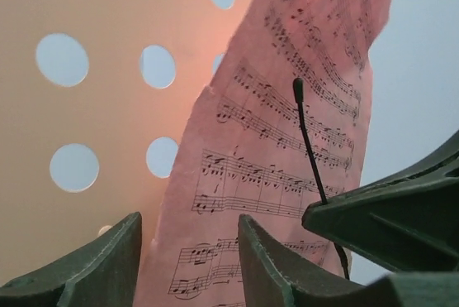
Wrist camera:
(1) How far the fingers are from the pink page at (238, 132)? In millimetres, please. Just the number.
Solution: 50
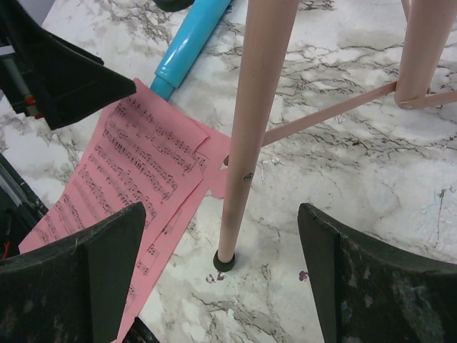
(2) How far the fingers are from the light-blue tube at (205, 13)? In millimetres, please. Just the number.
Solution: 260
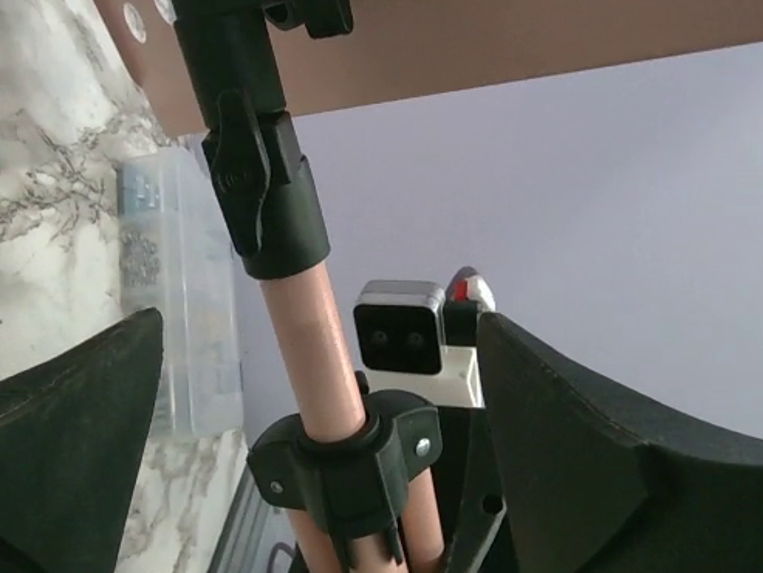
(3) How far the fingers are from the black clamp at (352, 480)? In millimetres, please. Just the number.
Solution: 51
